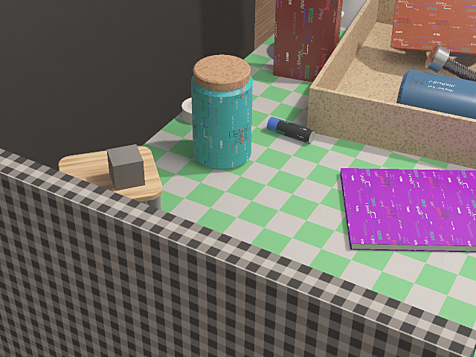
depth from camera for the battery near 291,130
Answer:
117.8 centimetres
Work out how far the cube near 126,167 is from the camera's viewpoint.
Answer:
89.2 centimetres
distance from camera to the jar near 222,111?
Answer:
106.4 centimetres
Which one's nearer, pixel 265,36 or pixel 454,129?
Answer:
pixel 454,129
